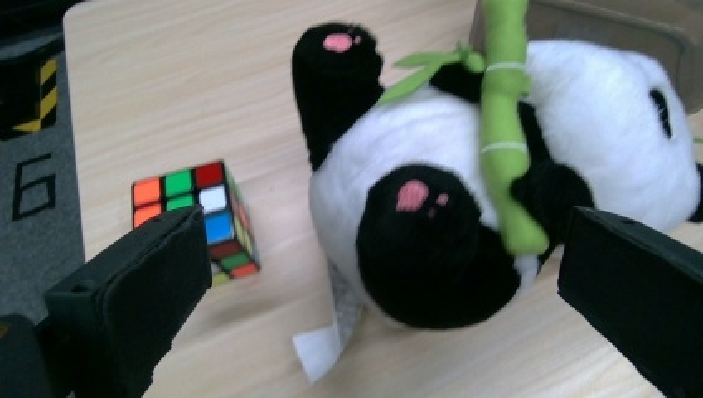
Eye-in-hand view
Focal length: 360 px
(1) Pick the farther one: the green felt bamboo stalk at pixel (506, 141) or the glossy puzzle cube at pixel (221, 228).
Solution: Measured from the camera, the farther of the green felt bamboo stalk at pixel (506, 141) and the glossy puzzle cube at pixel (221, 228) is the glossy puzzle cube.
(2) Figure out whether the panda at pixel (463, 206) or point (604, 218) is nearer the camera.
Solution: In the comparison between point (604, 218) and the panda at pixel (463, 206), the closer to the camera is point (604, 218).
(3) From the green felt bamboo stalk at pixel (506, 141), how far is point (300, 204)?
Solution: Point (300, 204) lies at a distance from the green felt bamboo stalk at pixel (506, 141) of about 15.8 cm.
